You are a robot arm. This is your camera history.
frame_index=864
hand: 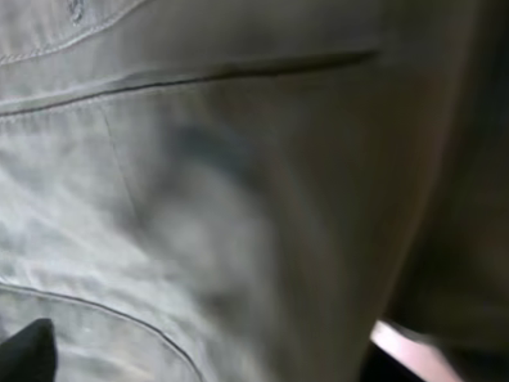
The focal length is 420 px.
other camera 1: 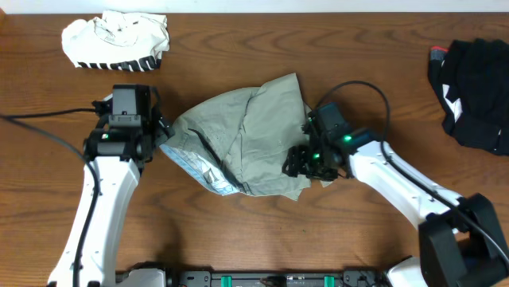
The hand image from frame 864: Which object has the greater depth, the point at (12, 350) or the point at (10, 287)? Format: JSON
{"estimate": "point at (10, 287)"}

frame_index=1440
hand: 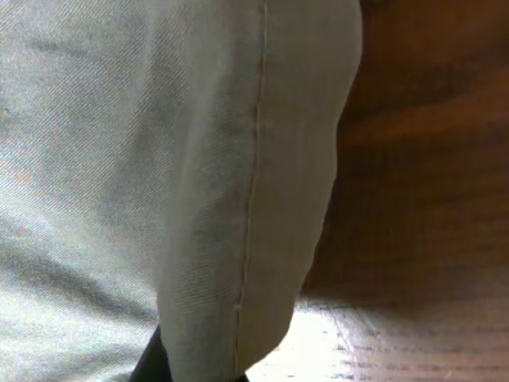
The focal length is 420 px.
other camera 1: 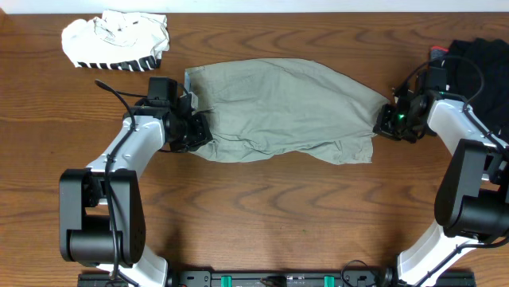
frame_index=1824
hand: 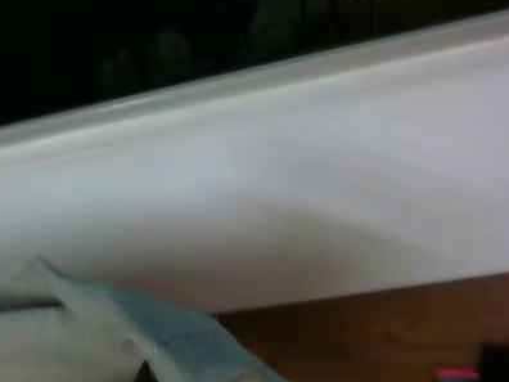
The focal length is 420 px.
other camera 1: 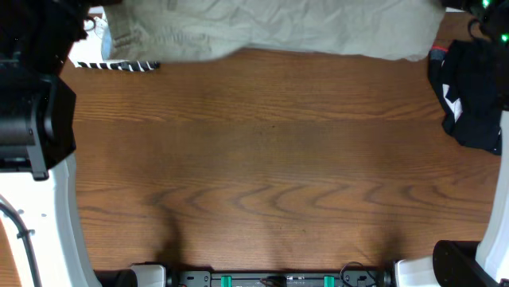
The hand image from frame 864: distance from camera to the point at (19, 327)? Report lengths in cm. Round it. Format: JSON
{"estimate_cm": 14}

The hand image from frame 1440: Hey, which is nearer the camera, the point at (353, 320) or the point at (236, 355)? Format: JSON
{"estimate": "point at (236, 355)"}

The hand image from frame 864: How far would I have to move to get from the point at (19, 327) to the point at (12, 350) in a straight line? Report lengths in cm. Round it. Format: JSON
{"estimate_cm": 8}

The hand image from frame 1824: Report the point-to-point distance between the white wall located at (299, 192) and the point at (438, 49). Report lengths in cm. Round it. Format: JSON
{"estimate_cm": 20}

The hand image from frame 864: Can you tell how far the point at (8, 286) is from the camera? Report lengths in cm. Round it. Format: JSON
{"estimate_cm": 15}

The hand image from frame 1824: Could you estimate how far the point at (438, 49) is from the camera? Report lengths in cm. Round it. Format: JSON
{"estimate_cm": 43}

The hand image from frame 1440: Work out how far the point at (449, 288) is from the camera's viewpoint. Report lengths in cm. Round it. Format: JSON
{"estimate_cm": 9}

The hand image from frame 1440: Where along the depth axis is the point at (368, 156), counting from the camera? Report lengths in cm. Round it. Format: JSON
{"estimate_cm": 9}

